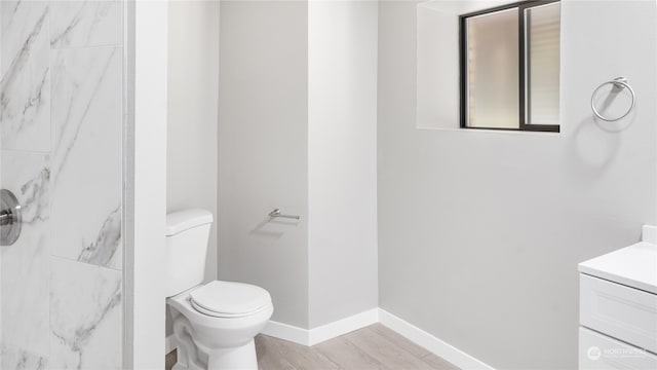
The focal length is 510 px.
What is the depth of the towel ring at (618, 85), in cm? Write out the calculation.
Edges: (590, 100), (635, 100)
Real size: about 17.3 cm
Size in the image = 635 - 590 = 45 px
Distance from the camera = focal length * real size / size in the image = 510 * 17.3 / 45 = 196.1 cm
